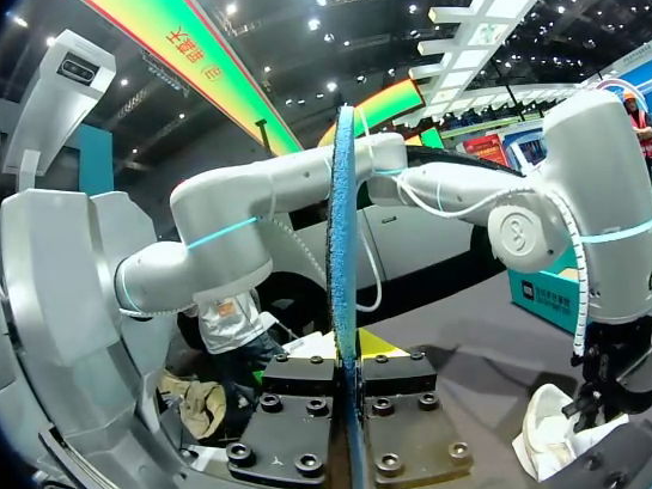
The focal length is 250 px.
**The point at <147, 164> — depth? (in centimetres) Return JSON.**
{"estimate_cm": 584.9}

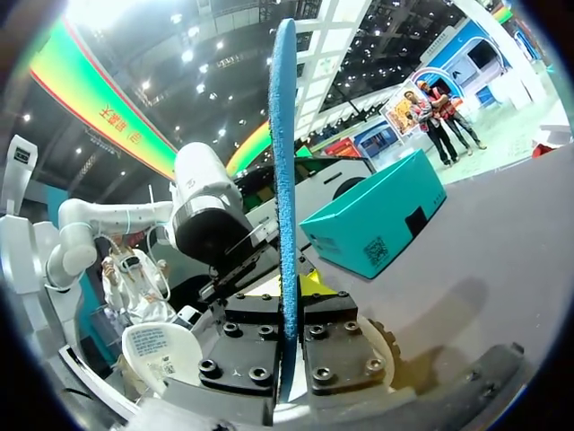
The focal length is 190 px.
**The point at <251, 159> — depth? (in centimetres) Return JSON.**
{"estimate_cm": 654.1}

